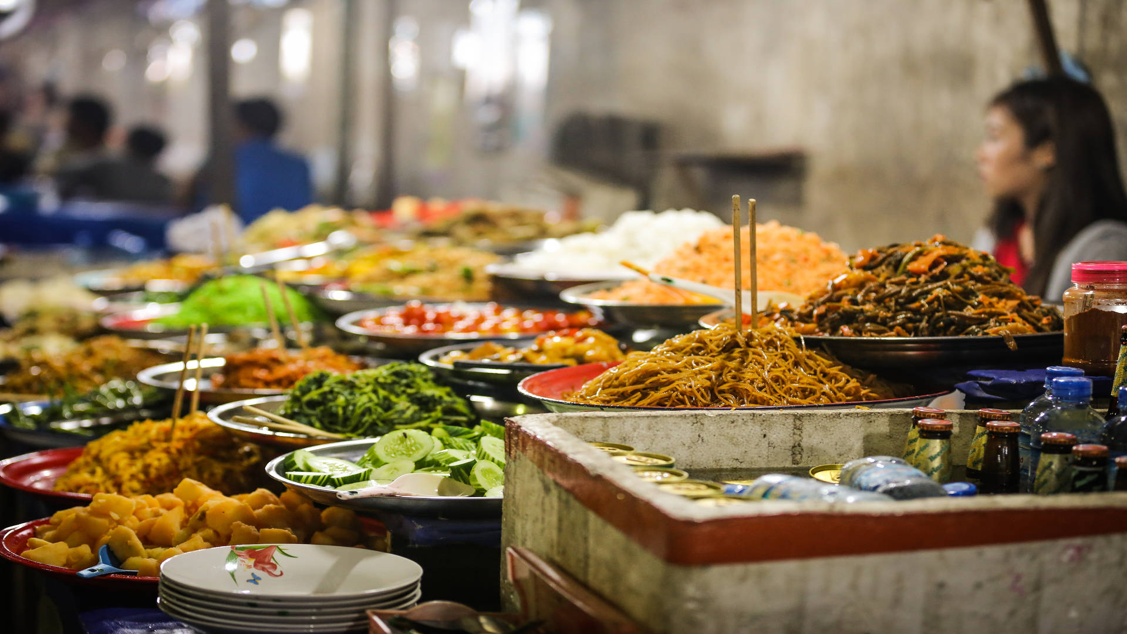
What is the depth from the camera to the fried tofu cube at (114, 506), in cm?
216.2
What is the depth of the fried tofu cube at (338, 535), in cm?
210.2
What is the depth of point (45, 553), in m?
2.020
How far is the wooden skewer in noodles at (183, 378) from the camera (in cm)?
267.0
